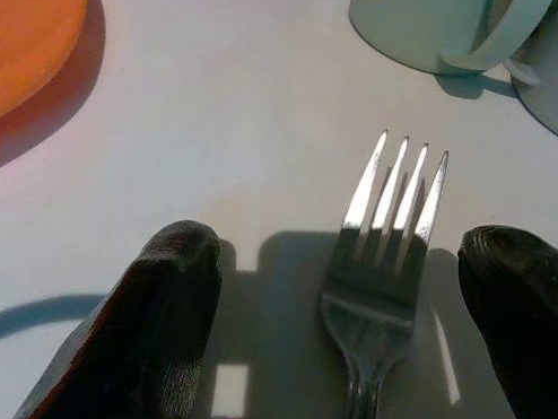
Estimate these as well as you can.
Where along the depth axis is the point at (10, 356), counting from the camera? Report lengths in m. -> The point at (10, 356) sits about 0.098 m away.
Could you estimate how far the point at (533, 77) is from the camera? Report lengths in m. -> Roughly 0.185 m.
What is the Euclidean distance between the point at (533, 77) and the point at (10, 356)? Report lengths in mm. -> I'd say 203 mm.
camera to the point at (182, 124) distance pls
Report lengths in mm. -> Maybe 152 mm.
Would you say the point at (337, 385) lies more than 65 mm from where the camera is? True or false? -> True.
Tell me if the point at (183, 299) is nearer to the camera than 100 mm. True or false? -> True.
